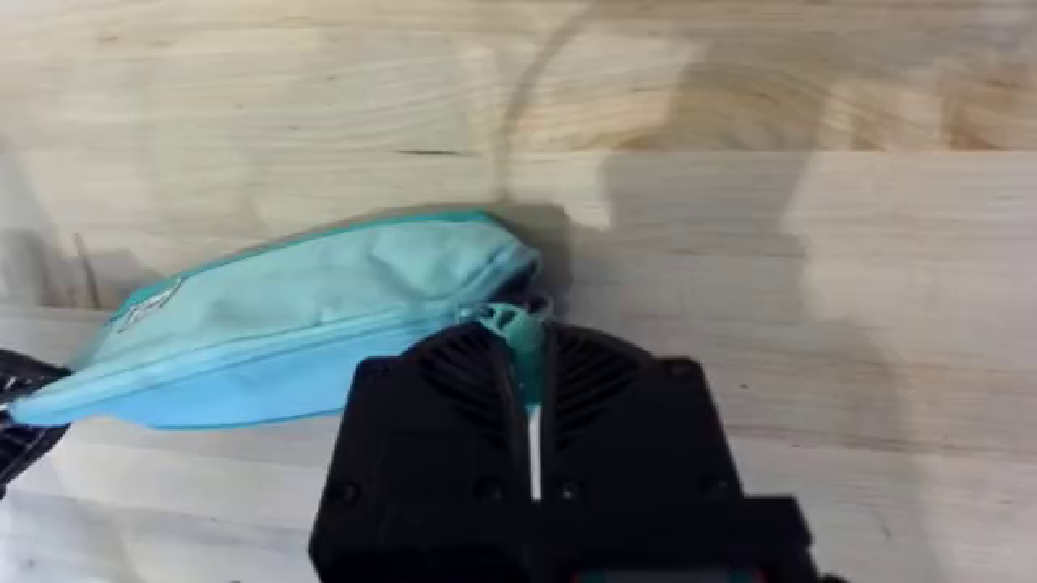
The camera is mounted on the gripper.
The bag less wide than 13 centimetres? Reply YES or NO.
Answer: YES.
